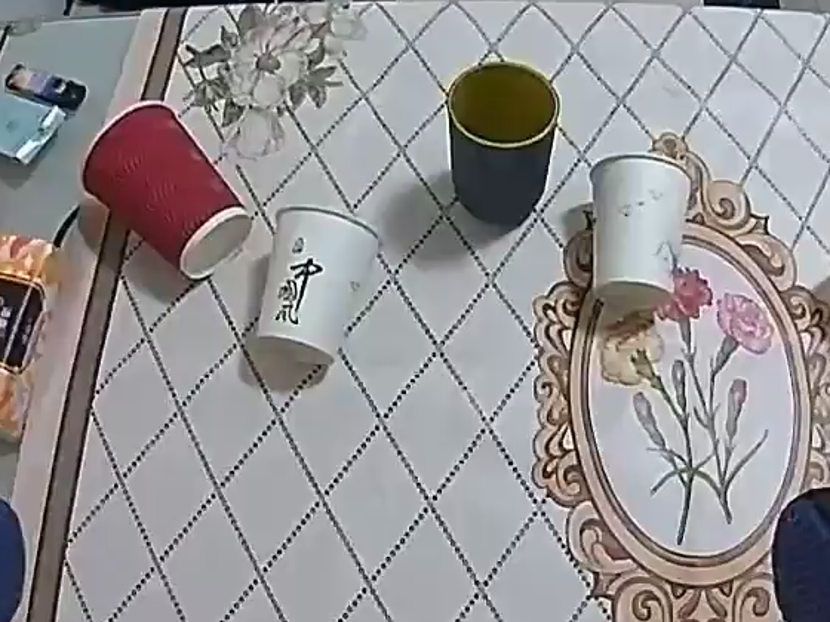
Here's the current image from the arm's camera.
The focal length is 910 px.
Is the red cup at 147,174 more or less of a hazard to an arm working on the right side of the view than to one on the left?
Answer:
less
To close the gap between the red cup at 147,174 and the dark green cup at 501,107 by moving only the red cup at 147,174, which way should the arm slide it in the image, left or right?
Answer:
right
